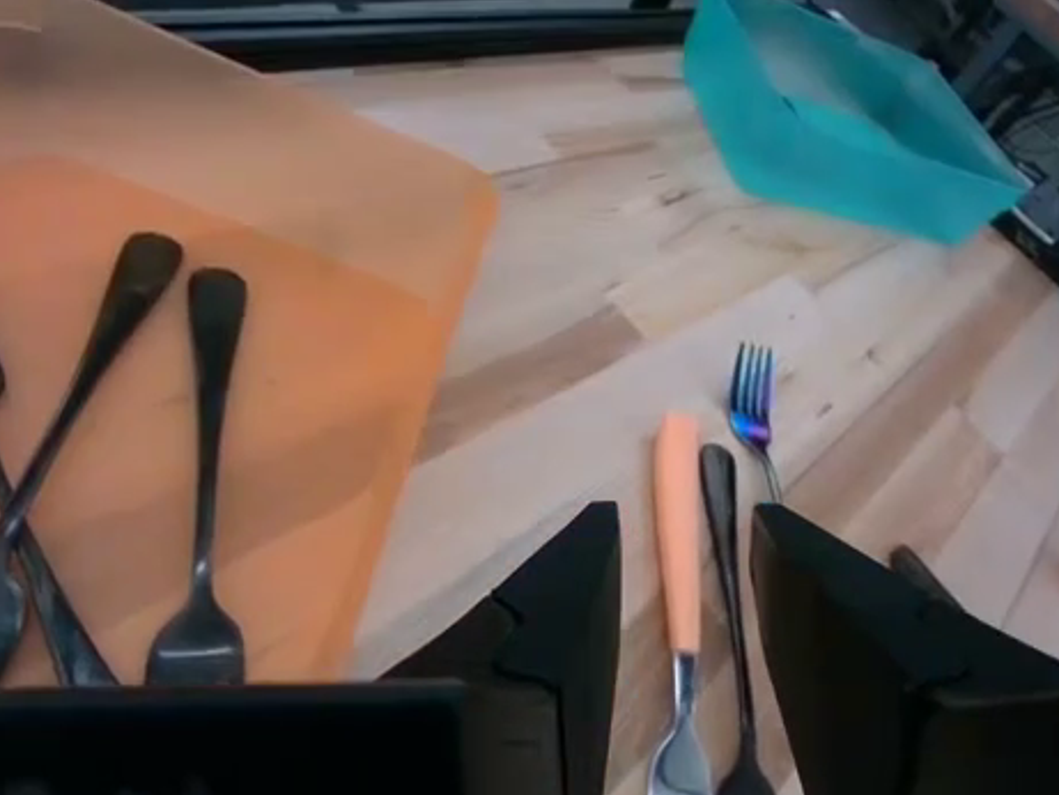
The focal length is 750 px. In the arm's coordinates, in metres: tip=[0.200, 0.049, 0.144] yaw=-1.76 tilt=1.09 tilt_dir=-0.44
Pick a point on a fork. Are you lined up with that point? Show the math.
Fork: pixel (752, 389)
Going straight down, the gripper lands at: (424, 775)
Offset right in the image ≈ 0.135 m
Offset up in the image ≈ 0.194 m
Image right, in the arm's axes = (cos(yaw), sin(yaw)) = (cos(-1.76), sin(-1.76)) = (-0.188, -0.982)
Image up, in the arm's axes = (-sin(yaw), cos(yaw)) = (0.982, -0.188)
Move = offset right × image right + offset up × image up = 0.135 × (-0.188, -0.982) + 0.194 × (0.982, -0.188) = (0.165, -0.169) m
New position = tip + move = (0.200, 0.049) + (0.165, -0.169) = (0.365, -0.120) m
Length of the move = √(0.165² + (-0.169)²) = 0.236 m
Lined up (within 0.02 m)? 0.236 ≥ 0.02, so no
